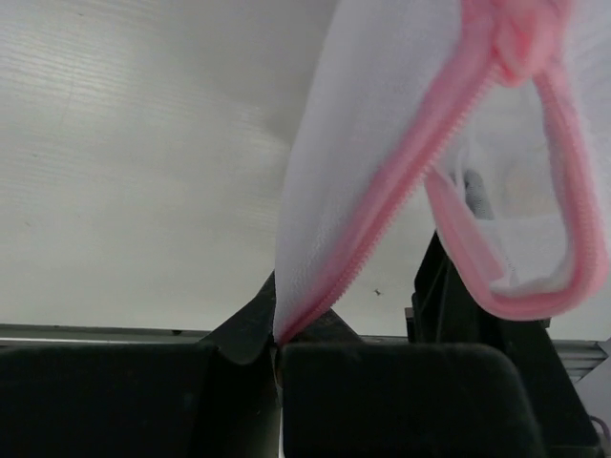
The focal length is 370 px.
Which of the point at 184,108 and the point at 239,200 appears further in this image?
the point at 239,200

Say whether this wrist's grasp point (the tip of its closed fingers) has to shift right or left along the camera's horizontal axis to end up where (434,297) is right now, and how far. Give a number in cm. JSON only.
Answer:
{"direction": "right", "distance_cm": 7.5}

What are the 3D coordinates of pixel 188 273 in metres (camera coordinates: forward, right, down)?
(0.320, -0.103, 0.033)

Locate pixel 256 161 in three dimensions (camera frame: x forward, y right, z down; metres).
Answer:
(0.271, -0.038, -0.053)

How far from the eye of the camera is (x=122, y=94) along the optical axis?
0.22 meters

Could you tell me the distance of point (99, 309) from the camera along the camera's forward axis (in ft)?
1.05

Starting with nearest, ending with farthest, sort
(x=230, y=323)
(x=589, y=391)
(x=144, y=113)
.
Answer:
1. (x=230, y=323)
2. (x=144, y=113)
3. (x=589, y=391)

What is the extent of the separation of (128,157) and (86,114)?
0.114 feet

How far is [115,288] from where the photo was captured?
0.31 m

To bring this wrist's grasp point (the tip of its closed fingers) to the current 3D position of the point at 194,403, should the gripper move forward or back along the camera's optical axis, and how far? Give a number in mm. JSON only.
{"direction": "back", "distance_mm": 116}

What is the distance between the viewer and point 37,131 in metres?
0.22

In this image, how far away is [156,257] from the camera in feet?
0.99

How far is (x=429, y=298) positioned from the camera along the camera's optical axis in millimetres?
208

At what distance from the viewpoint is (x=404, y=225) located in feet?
1.15

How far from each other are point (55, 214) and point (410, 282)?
32.9 centimetres

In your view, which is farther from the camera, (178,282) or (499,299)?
(178,282)

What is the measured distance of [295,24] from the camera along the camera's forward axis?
222mm

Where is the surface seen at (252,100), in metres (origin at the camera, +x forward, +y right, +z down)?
(0.243, -0.036, -0.087)

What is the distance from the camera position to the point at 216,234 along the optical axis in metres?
0.30

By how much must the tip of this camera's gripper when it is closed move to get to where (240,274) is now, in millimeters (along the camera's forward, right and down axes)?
(185, -55, 20)

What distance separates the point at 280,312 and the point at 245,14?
0.620 feet

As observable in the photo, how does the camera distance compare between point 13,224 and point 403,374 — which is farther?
point 13,224

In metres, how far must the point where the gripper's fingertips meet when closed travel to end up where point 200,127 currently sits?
0.14

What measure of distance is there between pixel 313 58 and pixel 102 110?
0.13 meters

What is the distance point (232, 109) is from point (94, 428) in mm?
237

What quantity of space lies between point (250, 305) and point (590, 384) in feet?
2.78

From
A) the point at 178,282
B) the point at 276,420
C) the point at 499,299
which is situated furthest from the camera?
the point at 178,282
